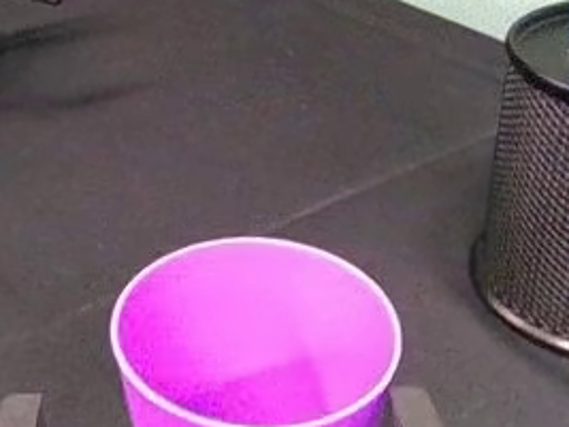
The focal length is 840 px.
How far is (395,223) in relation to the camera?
1.221ft

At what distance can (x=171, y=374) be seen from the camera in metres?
0.225

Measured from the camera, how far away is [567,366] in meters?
0.306

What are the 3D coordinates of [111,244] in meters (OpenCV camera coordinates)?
(-0.072, 0.013, 0.346)

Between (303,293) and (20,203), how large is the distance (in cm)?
19.3

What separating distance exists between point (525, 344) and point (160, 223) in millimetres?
150

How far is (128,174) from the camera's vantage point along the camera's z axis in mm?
394

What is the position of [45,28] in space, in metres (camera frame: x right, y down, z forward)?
(-0.158, -0.123, 0.537)

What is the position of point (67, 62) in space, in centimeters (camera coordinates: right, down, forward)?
(-13.2, -9.1, 49.3)

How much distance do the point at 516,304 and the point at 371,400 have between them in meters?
0.156

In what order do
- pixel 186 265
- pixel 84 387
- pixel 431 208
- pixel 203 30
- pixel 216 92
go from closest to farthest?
pixel 186 265 < pixel 84 387 < pixel 431 208 < pixel 216 92 < pixel 203 30

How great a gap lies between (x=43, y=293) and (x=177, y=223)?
0.229 ft

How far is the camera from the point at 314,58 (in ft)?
1.682

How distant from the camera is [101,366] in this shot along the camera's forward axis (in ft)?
0.950

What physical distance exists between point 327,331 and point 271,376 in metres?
0.025

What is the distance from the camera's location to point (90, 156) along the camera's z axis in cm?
40.5

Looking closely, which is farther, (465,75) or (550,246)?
(465,75)

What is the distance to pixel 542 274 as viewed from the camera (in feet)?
1.000

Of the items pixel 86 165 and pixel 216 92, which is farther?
pixel 216 92

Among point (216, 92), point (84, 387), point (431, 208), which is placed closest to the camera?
point (84, 387)

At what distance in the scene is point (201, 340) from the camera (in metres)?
0.228

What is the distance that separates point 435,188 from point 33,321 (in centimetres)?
19.2

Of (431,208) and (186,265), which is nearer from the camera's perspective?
(186,265)
